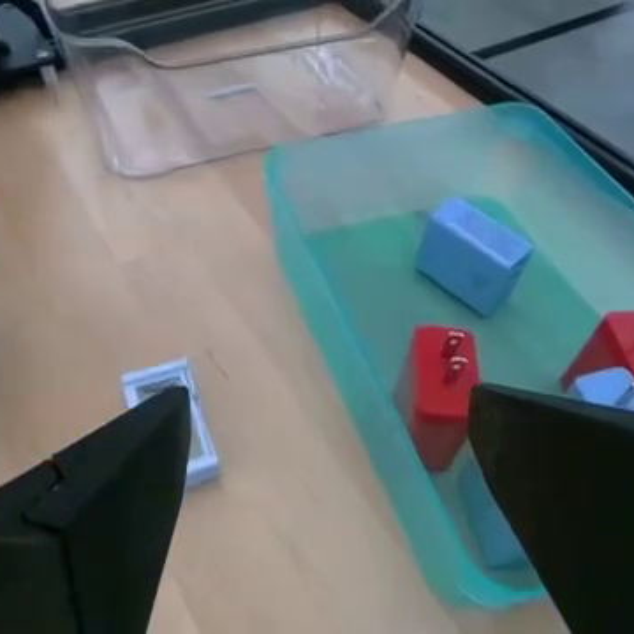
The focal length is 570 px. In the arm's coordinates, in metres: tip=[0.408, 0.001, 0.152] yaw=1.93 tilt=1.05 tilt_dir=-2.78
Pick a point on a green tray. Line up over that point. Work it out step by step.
Green tray: at (603, 212)
Where the gripper would land: (311, 615)
Offset right in the image ~ 0.173 m
Offset up in the image ~ 0.200 m
Image right, in the arm's axes = (cos(yaw), sin(yaw)) = (cos(1.93), sin(1.93)) = (-0.352, 0.936)
Image up, in the arm's axes = (-sin(yaw), cos(yaw)) = (-0.936, -0.352)
Move = offset right * image right + offset up * image up = 0.173 * (-0.352, 0.936) + 0.200 * (-0.936, -0.352) = (-0.248, 0.092) m
Goal = tip + move = (0.408, 0.001) + (-0.248, 0.092) = (0.160, 0.093) m
Length of the move = sqrt((-0.248)**2 + 0.092**2) = 0.265 m
Lined up before the move (within 0.02 m)? 0.265 >= 0.02, so no
